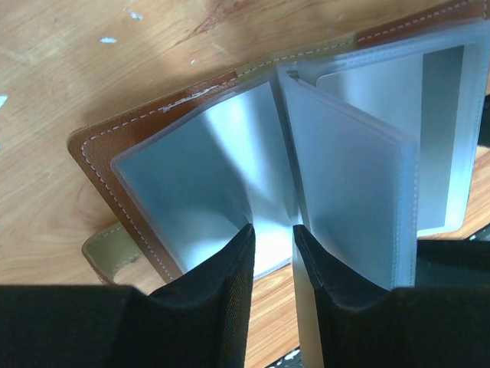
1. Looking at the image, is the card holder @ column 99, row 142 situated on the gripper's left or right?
Left
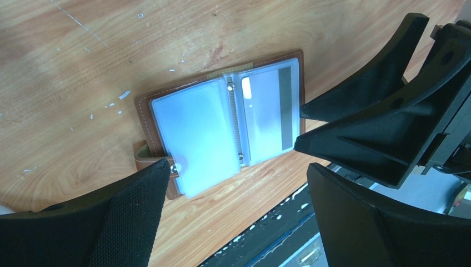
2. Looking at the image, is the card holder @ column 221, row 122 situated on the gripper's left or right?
Left
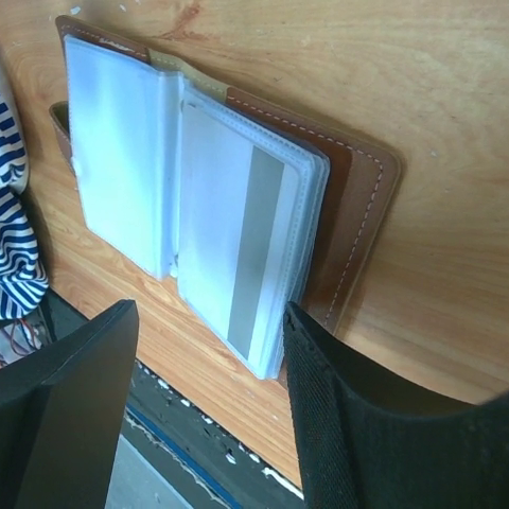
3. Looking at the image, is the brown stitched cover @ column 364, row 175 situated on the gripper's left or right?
Right
